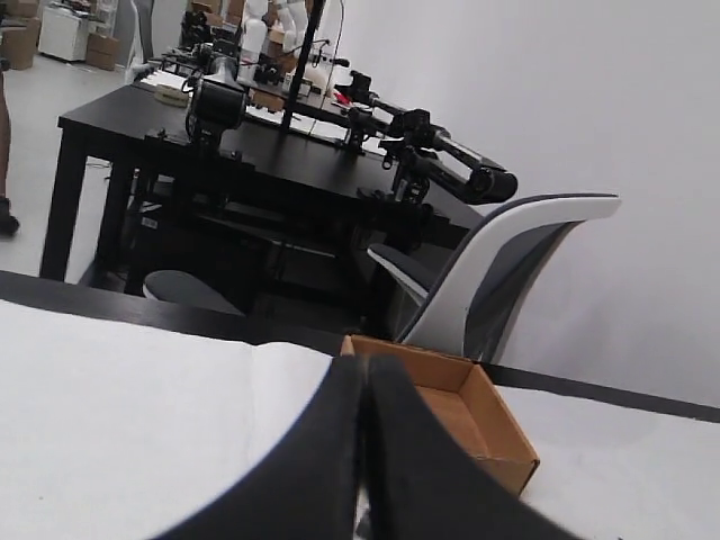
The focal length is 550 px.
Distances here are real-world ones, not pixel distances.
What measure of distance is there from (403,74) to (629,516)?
2489mm

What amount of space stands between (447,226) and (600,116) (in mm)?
447

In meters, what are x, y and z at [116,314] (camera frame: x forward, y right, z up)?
(0.546, -0.239, -0.067)

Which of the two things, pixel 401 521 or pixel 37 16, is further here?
pixel 37 16

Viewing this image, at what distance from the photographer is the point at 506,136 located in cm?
168.4

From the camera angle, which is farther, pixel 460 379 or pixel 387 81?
pixel 387 81

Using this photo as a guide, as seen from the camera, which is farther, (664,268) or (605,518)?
(664,268)

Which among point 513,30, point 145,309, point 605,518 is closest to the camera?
point 605,518

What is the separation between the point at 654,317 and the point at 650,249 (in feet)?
0.45

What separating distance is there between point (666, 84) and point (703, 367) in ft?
1.86

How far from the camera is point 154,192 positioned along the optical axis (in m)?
2.03

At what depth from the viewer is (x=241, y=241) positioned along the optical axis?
1.89 metres

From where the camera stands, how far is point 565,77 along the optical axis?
4.786ft

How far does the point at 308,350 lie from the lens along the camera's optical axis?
0.60 meters

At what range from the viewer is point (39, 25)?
4.98 metres

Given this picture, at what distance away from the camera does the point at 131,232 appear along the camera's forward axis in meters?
2.01

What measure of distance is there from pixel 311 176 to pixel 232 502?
4.793 feet

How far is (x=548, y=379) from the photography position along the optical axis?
73.9 centimetres

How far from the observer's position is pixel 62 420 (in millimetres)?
396

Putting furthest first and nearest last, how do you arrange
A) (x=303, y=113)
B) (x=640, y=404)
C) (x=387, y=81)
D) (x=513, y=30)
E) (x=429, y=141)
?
1. (x=387, y=81)
2. (x=303, y=113)
3. (x=513, y=30)
4. (x=429, y=141)
5. (x=640, y=404)

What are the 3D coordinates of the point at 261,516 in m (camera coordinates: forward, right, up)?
(0.062, -0.011, -0.030)

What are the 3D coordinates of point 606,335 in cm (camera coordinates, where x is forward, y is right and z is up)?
(116.8, 51.3, -18.8)

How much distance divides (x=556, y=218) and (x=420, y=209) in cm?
81.6
